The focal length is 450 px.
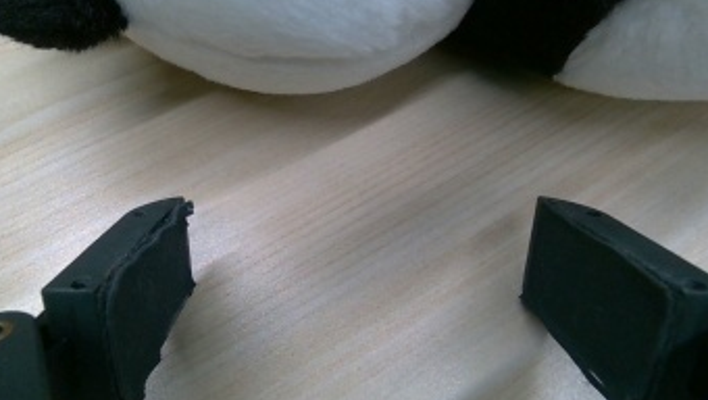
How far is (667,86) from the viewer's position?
0.101 m

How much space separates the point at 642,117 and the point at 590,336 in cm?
8.4

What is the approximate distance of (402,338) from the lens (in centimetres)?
10.1

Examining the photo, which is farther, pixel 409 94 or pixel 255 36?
pixel 409 94

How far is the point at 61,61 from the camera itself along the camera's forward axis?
13.4 centimetres

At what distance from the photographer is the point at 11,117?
12.2 centimetres

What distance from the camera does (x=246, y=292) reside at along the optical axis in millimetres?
103

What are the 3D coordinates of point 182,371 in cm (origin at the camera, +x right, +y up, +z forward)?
(-3.7, -3.7, 9.4)

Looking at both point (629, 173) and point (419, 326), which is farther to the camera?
point (629, 173)

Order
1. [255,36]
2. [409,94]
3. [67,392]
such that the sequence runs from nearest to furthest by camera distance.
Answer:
[67,392] → [255,36] → [409,94]

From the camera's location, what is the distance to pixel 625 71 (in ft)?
0.327

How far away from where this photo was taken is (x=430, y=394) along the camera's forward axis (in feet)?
0.314

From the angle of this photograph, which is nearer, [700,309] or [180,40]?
[700,309]

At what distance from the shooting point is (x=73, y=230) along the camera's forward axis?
0.107 meters

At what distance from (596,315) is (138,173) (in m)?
0.108

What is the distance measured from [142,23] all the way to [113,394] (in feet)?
0.230

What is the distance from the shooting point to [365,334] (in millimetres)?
101

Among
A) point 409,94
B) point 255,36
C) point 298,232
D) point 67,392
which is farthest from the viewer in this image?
point 409,94

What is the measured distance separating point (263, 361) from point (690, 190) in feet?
0.379

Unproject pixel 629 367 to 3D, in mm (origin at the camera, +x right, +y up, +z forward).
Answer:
(41, -25, 70)

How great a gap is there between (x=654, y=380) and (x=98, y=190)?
0.122 metres

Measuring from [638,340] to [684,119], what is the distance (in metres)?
0.094

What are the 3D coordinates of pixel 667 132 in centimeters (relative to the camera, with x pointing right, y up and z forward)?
(8.7, 1.9, 13.2)
